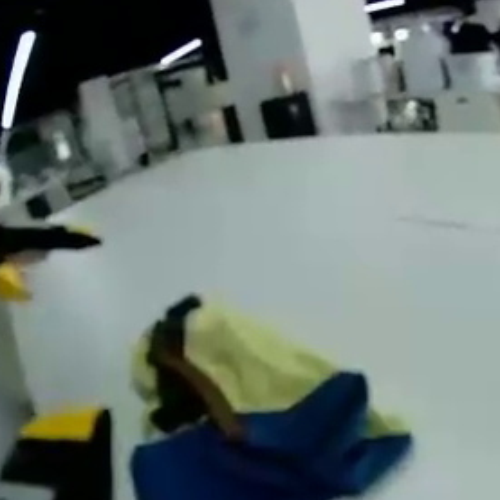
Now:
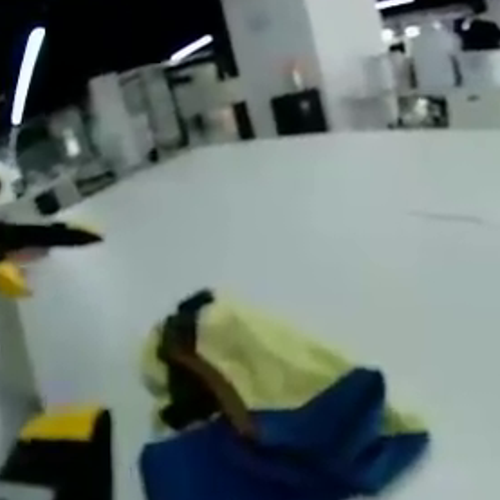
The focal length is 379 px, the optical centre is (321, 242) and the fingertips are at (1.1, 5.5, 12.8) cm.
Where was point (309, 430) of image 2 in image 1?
[295, 433]
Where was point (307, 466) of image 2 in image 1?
[292, 468]
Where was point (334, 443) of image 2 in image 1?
[319, 445]
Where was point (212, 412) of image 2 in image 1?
[200, 415]
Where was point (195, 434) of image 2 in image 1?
[184, 436]
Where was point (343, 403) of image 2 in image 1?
[326, 406]
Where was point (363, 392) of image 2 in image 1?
[346, 395]
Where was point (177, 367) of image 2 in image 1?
[166, 370]
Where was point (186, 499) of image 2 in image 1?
out of view
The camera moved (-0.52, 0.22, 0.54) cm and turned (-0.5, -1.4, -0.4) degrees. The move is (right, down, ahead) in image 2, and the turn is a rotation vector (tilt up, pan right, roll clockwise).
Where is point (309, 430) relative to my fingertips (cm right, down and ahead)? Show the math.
Same point in image 1: (295, 433)
Lens distortion: too large to triangulate
Depth ≈ 23.3 cm
Right of the camera ≈ -0.8 cm
Down from the camera ≈ 12.7 cm
From the fingertips = (right, down, depth) − fingertips = (-0.8, 12.7, 23.3) − (1.1, 5.5, 12.8) = (-1.9, 7.2, 10.5) cm
Between the fingers? no
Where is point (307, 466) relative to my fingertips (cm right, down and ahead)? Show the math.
Same point in image 1: (292, 468)
Lens distortion: too large to triangulate
Depth ≈ 21.6 cm
Right of the camera ≈ -0.9 cm
Down from the camera ≈ 14.6 cm
From the fingertips = (right, down, depth) − fingertips = (-0.9, 14.6, 21.6) − (1.1, 5.5, 12.8) = (-2.0, 9.1, 8.8) cm
Between the fingers? no
